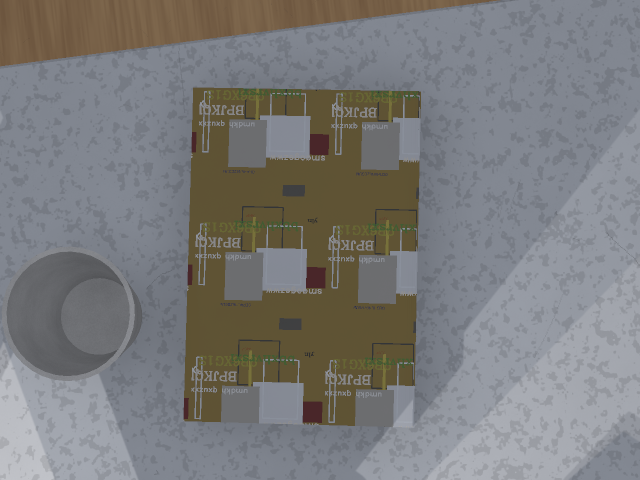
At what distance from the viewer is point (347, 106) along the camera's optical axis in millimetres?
1092

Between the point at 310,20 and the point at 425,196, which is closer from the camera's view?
the point at 425,196

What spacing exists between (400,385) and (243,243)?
5.35 inches

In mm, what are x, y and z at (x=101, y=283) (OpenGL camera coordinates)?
(-144, -29, -1116)

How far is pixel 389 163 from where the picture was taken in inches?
42.86

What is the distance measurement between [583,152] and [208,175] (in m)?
0.246

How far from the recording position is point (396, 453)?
110.3cm

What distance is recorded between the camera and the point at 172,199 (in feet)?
3.677

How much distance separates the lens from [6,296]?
1.016 metres

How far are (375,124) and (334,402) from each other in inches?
7.11

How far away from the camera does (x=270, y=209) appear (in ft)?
3.579

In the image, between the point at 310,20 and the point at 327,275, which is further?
the point at 310,20

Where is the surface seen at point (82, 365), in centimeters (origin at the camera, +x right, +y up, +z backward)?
(-14.9, -7.9, -105.9)

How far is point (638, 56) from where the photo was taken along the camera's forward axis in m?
1.111

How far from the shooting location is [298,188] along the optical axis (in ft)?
3.578

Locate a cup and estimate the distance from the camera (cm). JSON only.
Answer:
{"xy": [70, 314], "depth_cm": 111.6}

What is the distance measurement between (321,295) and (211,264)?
7.4 cm
